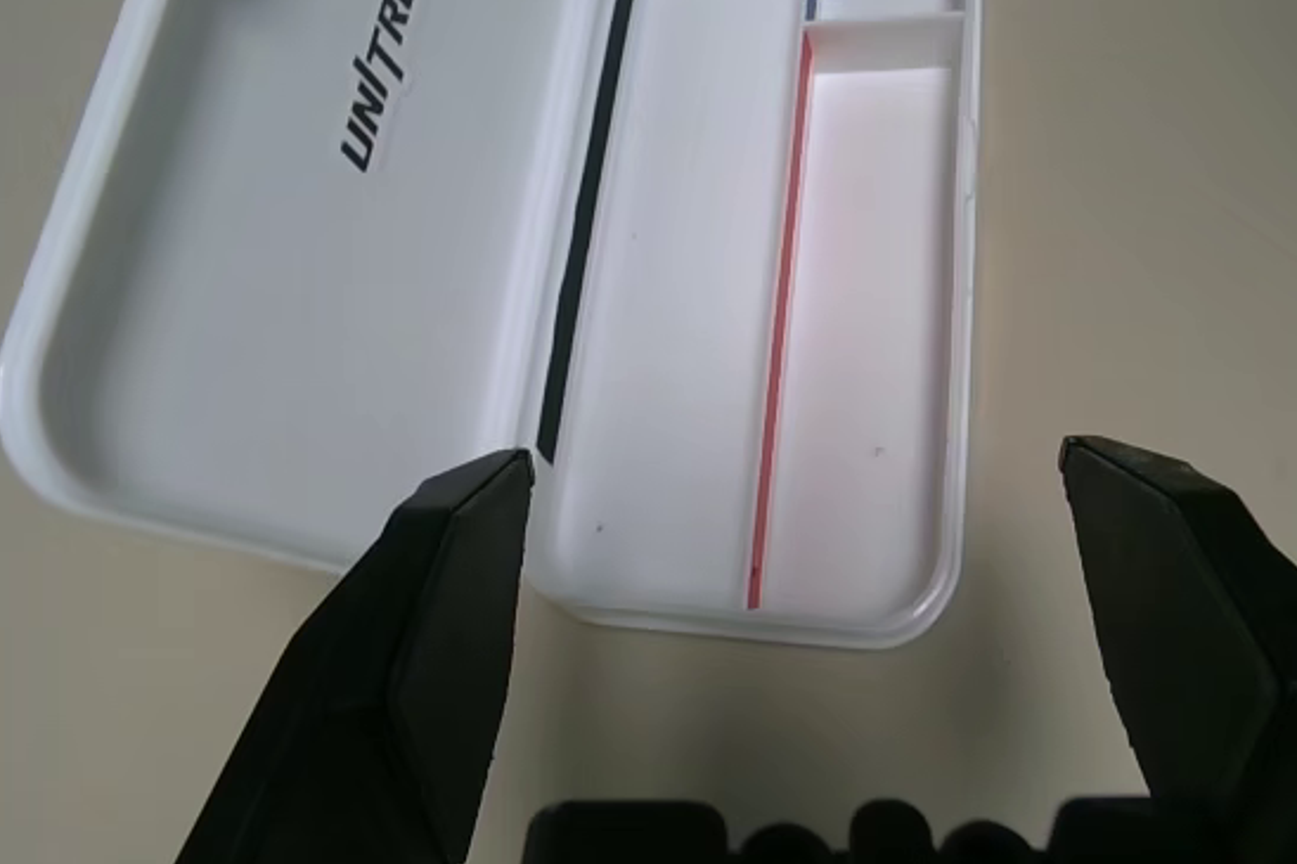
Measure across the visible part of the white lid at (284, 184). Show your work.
Actual size ≈ 9.1 cm
Endpoints: (73, 147), (563, 234)
Size in pixels = √((563 - 73)² + (234 - 147)²) = 498 px
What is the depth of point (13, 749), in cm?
19.5
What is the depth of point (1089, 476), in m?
0.113
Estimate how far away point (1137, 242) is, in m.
0.195
